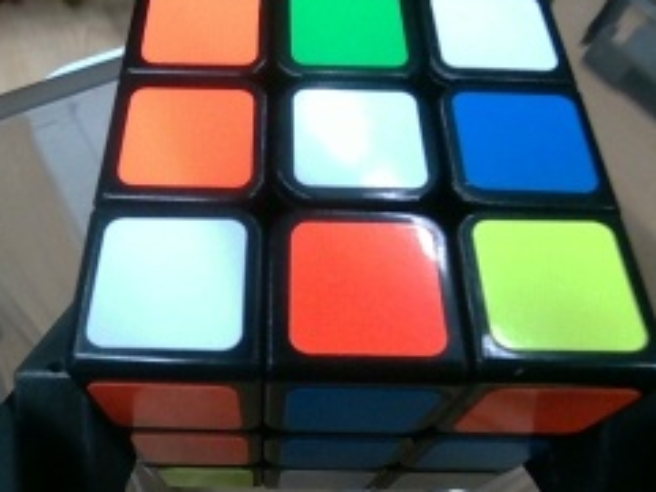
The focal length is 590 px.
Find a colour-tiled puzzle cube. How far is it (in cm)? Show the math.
Position in the image: (363, 308)
Endpoints: (91, 236), (624, 236)
Size in the image = 624 - 91 = 533 px
Physical size ≈ 6.0 cm
Depth = focal length * physical size / size in the image = 590 * 6.0 / 533 = 6.6 cm
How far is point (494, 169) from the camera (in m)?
0.070
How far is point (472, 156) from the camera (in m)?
0.071
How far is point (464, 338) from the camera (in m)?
0.061
